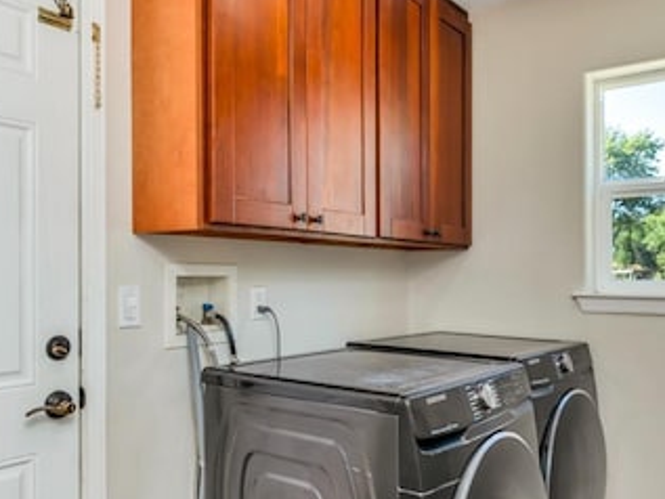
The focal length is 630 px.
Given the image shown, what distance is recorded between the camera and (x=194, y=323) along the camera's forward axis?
191 cm

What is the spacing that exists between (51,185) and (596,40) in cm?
209

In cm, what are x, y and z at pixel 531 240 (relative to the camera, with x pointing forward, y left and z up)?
(265, -84, 4)

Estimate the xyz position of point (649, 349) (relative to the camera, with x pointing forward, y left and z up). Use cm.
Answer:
(235, -119, -38)

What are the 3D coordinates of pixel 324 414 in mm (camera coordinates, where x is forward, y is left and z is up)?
(1502, 20, -395)

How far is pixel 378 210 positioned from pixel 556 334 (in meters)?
0.95

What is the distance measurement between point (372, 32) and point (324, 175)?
0.60 metres

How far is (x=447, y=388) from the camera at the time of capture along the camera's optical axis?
1.50 meters

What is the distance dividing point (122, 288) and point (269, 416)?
54 centimetres

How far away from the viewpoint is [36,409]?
5.04 ft

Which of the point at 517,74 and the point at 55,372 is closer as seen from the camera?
the point at 55,372

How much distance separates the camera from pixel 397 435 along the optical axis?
1.37 m

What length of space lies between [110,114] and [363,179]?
85 cm

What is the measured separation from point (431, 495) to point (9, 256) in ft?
3.66

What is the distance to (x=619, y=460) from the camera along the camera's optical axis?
2397mm

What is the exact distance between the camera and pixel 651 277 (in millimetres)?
2412

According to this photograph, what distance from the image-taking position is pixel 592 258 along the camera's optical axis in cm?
251

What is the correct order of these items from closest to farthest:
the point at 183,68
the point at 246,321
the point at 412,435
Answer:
the point at 412,435 < the point at 183,68 < the point at 246,321

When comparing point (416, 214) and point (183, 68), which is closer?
point (183, 68)

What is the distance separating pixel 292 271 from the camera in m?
2.33

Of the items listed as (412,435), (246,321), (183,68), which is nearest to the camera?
(412,435)

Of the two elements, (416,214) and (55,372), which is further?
(416,214)

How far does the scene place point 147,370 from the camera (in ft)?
5.87
